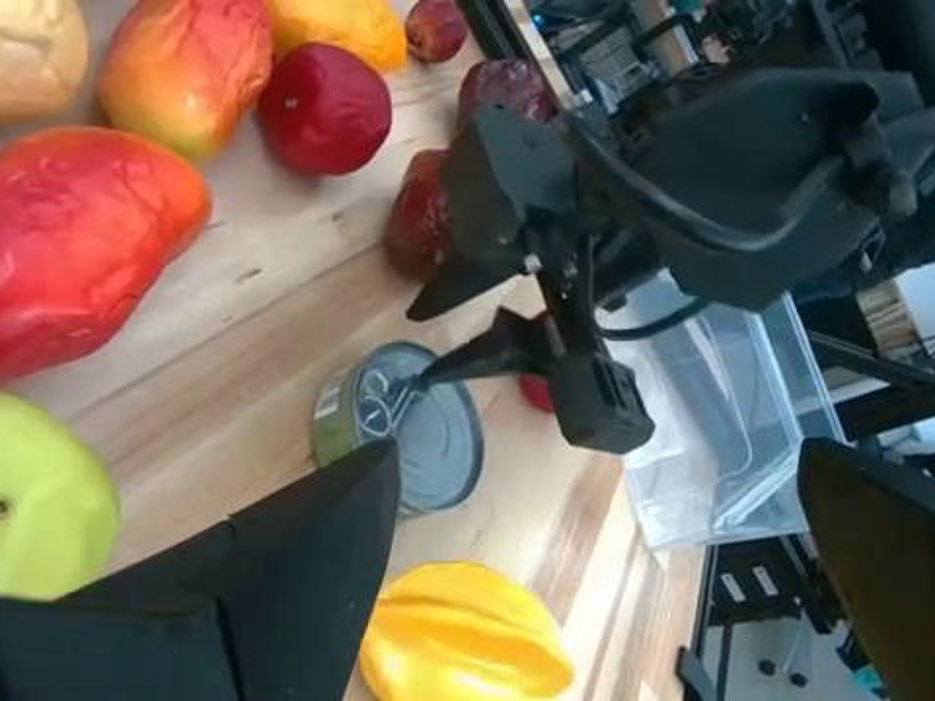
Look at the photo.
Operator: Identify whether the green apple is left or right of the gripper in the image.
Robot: left
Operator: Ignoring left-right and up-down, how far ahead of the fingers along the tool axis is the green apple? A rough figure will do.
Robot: roughly 26 mm
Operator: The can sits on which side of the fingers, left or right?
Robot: left
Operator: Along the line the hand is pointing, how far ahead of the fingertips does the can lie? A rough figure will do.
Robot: roughly 159 mm
